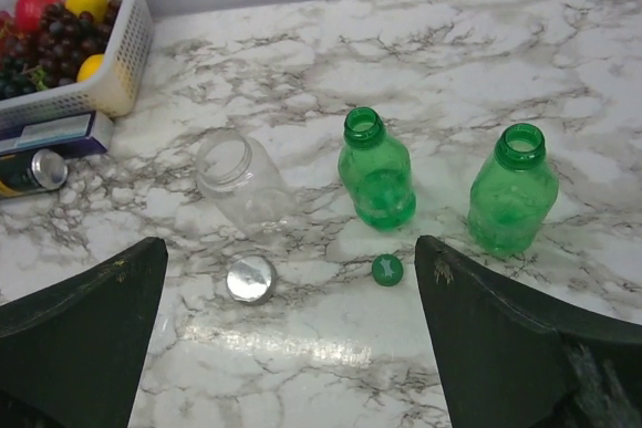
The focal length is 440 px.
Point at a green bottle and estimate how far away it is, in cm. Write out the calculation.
Pixel: (373, 163)
Opposite edges: (344, 182), (408, 152)
Size in pixels = sqrt((408 - 344)^2 + (182 - 152)^2) = 71 px
Real size ≈ 5.9 cm
Depth = focal length * real size / size in pixels = 440 * 5.9 / 71 = 36.6 cm
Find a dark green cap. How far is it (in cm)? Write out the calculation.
Pixel: (387, 270)
Opposite edges: (372, 270), (403, 270)
Size in pixels = 403 - 372 = 31 px
Real size ≈ 2.9 cm
Depth = focal length * real size / size in pixels = 440 * 2.9 / 31 = 41.2 cm
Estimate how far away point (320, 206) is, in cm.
48.2
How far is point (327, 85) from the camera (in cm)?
56.1
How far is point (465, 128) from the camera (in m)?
0.475
